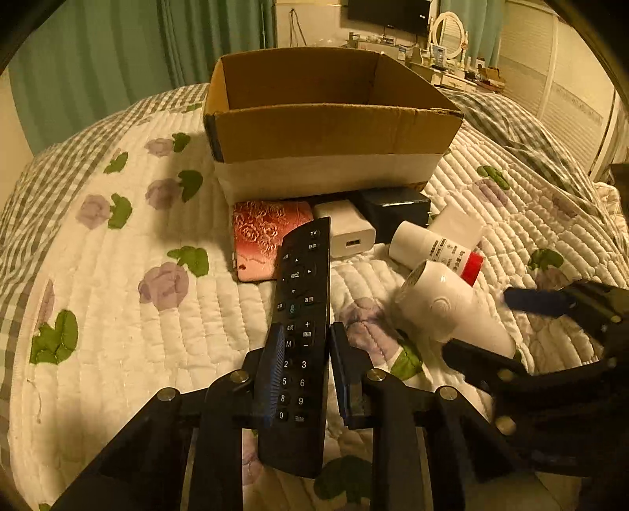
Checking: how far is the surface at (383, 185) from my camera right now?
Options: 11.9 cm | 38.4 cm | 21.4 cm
21.4 cm
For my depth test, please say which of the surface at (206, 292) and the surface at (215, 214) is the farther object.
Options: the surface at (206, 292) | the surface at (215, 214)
the surface at (215, 214)
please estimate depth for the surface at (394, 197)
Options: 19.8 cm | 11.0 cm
19.8 cm
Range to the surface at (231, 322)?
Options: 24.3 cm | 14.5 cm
14.5 cm
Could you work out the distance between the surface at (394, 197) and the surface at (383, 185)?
2.3 cm.
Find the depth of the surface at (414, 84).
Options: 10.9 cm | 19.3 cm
19.3 cm
